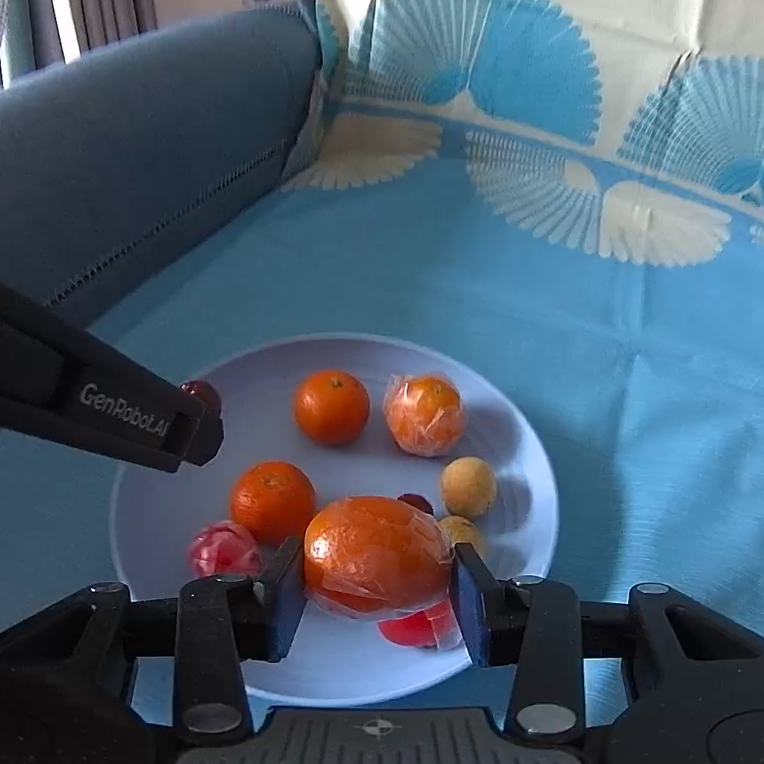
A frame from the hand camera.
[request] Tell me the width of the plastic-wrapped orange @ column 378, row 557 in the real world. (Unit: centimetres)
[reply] 3.4 cm
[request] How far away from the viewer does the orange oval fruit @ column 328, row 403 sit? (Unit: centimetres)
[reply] 26.4 cm
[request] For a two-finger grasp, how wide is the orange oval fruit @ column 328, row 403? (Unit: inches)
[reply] 1.4 in
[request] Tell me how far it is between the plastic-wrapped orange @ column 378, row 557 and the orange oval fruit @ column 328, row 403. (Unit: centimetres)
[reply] 15.0 cm
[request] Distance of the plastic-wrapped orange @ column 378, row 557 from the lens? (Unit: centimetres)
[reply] 12.1 cm
